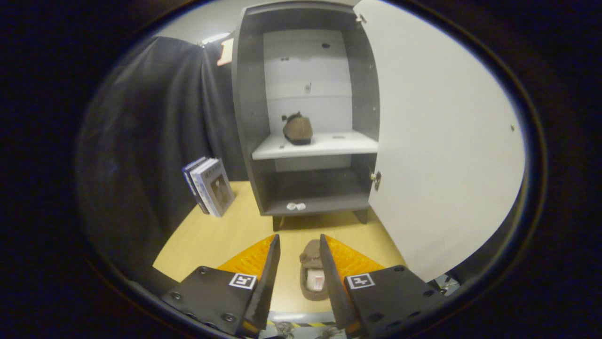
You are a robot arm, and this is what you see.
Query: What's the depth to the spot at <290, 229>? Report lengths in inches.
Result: 20.7 inches
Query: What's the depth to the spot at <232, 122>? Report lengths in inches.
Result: 27.5 inches
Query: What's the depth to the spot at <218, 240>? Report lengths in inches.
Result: 18.1 inches
